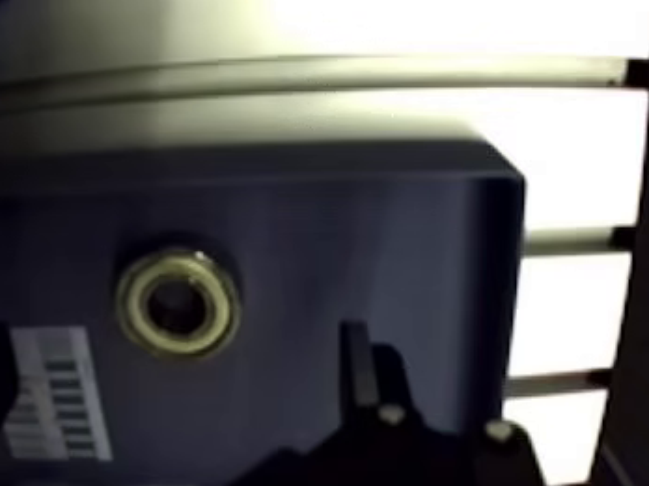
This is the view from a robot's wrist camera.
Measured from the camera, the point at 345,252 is 19.4 centimetres away.
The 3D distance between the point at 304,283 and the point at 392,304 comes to 2.5 centimetres.
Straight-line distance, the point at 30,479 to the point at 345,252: 13.3 centimetres.
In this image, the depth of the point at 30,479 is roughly 21.9 centimetres.
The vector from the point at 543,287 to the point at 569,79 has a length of 6.2 centimetres.
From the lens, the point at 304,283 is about 19.7 centimetres away.
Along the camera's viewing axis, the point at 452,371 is 21.0 centimetres out.
